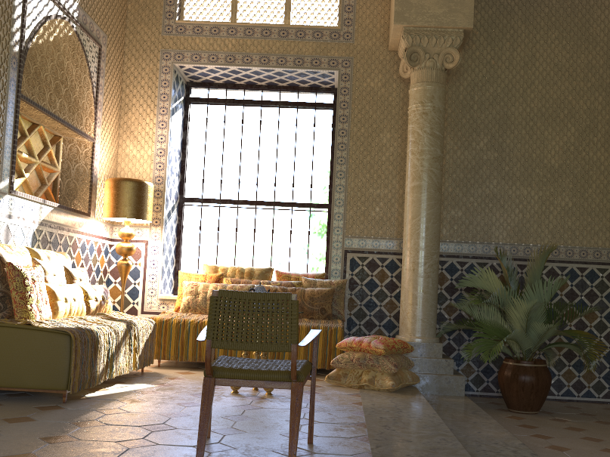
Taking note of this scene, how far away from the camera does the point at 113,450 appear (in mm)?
4829

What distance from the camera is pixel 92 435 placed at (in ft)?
17.3

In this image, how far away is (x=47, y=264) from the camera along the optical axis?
788 centimetres

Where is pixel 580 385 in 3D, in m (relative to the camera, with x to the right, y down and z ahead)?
(4.50, 2.57, 10.71)

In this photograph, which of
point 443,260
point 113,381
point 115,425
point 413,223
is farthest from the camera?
point 443,260

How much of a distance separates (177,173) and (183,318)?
324 centimetres

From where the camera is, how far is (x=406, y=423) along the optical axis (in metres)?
6.36

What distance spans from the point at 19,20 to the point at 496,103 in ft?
23.9

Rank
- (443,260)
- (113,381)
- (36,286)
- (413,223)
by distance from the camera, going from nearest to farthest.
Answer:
(36,286), (113,381), (413,223), (443,260)

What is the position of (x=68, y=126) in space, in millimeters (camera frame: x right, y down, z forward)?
(-3262, -1403, 9423)

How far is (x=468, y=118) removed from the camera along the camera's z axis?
442 inches

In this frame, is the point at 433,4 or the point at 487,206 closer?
the point at 433,4

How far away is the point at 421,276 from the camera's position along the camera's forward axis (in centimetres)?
1010

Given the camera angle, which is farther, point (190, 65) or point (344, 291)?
point (190, 65)

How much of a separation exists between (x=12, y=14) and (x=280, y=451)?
589 cm

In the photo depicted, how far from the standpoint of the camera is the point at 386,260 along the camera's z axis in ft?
36.3

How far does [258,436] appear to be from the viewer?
5.50m

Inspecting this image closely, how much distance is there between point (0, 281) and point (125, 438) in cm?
262

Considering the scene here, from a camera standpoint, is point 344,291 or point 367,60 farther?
point 367,60

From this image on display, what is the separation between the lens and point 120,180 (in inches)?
405

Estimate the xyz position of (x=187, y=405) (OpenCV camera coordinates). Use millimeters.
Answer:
(-1196, 1809, 6808)

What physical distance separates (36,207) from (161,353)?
2.75 metres

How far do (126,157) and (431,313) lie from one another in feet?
18.8
